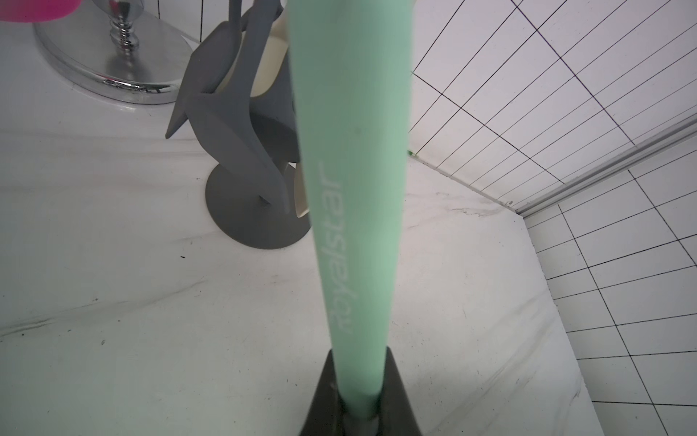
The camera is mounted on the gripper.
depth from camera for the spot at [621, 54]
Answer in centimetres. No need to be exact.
42
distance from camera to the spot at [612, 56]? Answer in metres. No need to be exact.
0.43
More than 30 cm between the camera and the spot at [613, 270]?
Yes
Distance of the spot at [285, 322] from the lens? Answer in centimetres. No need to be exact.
27
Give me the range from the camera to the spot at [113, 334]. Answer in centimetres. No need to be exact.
20
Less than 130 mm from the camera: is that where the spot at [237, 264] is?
No
